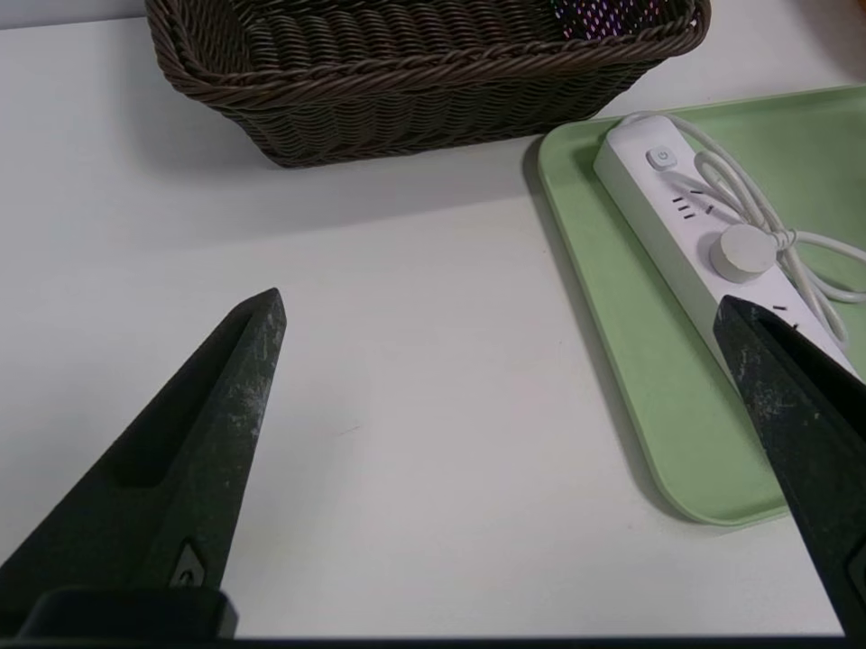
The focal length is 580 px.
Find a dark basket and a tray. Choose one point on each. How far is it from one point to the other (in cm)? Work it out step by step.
Dark basket: pixel (351, 79), depth ≈ 27.8 cm
Tray: pixel (820, 142), depth ≈ 41.7 cm
Offset in the image plane ≈ 31.6 cm
Depth offset = 41.7 - 27.8 = 13.9 cm
Distance = √(offset in the image plane² + depth offset²) = √(31.6² + 13.9²) = 34.5 cm
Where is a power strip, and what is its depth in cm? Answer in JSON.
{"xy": [680, 219], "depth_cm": 34.0}
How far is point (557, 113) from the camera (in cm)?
37.8
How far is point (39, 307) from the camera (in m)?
0.324
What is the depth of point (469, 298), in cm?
34.6
